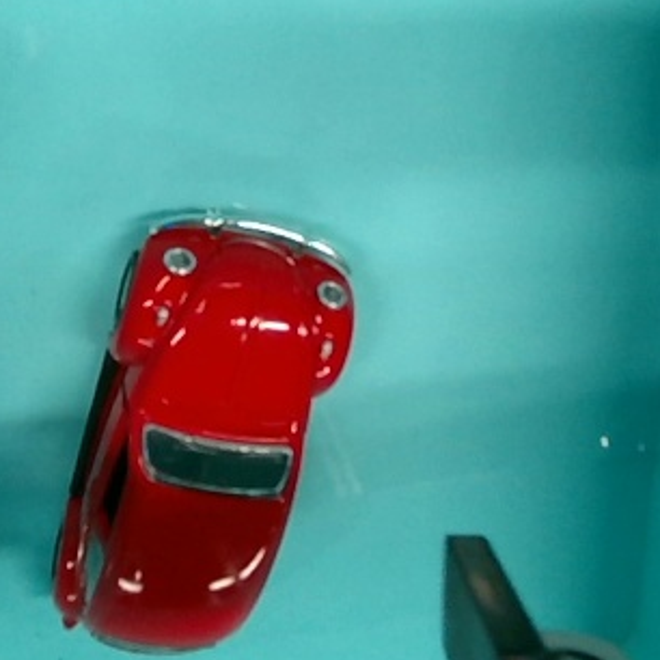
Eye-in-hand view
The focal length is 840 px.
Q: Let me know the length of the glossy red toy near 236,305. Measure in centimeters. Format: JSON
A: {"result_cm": 9.2}
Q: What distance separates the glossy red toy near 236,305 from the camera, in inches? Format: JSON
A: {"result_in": 6.3}
